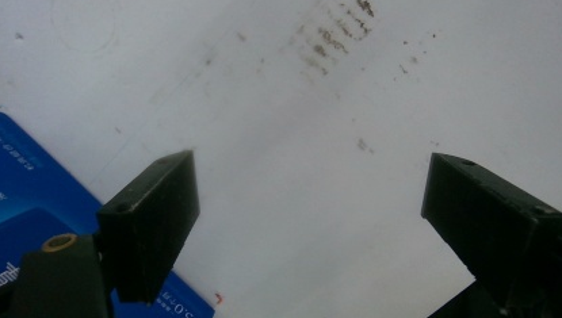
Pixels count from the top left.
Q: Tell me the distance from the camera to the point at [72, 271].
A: Around 5.7 centimeters.
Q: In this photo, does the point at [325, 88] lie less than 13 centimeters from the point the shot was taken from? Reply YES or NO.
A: NO.
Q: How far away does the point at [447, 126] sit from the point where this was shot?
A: Around 23.2 centimeters.
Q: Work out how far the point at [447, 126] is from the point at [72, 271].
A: Around 25.1 centimeters.
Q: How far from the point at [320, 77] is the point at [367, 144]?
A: Around 6.5 centimeters.
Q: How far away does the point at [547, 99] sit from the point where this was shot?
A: Around 22.6 centimeters.
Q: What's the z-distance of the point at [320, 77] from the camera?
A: Around 22.7 centimeters.
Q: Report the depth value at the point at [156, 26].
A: Around 22.3 centimeters.
